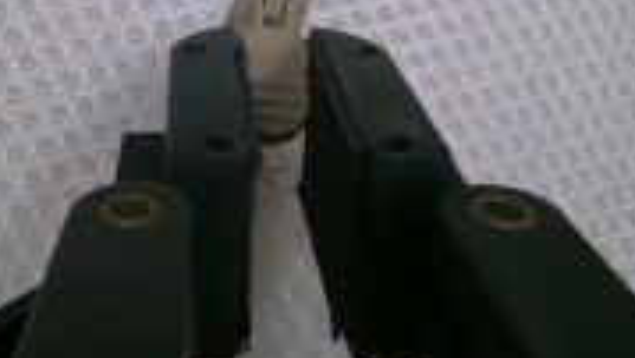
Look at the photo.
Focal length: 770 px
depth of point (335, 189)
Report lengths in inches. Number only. 3.4
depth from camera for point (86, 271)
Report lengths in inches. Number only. 2.4
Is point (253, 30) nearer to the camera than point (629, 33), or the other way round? point (253, 30)
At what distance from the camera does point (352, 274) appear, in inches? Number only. 3.2
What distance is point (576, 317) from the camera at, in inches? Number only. 2.4
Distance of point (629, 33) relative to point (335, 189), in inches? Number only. 3.5
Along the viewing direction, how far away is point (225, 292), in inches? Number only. 3.0
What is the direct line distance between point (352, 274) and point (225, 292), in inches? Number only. 0.5
